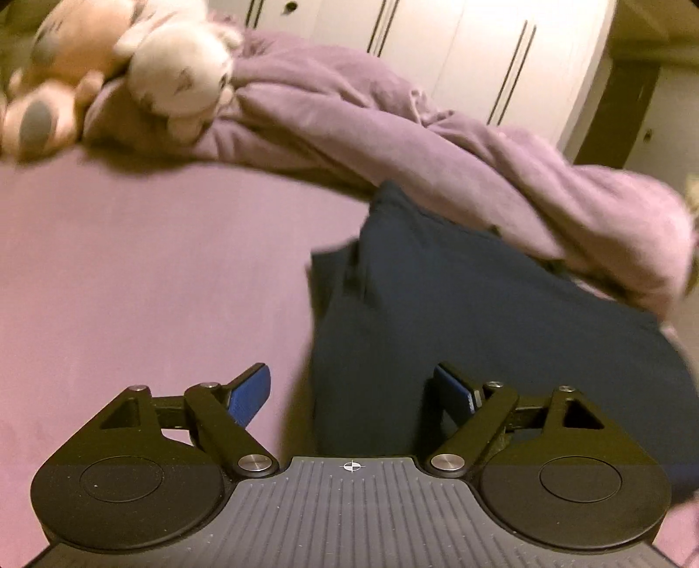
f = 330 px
Which is farther away in this picture, the pink bed sheet seen at (144, 271) or the rumpled purple blanket seen at (437, 148)?
=> the rumpled purple blanket
Seen from the camera, which is farther off, point (549, 118) or point (405, 126)?
=> point (549, 118)
From this vantage point, how far off is point (555, 83) in centimeters?
=> 133.9 centimeters
Let me know the depth of point (272, 259). I need it in centimeters.
=> 31.0 centimeters
What's the z-distance of point (522, 70) from the camera in centimeters?
=> 136.1 centimeters
Estimate the distance between the camera and point (172, 185). I need it in centimeters.
=> 38.0 centimeters
Point (129, 147) is how far from the camera in centimeters?
=> 43.4 centimeters
Compute the norm of the vector from the pink bed sheet seen at (144, 271) to the rumpled purple blanket seen at (437, 148). I need it in centimeters.
=> 41.3 centimeters
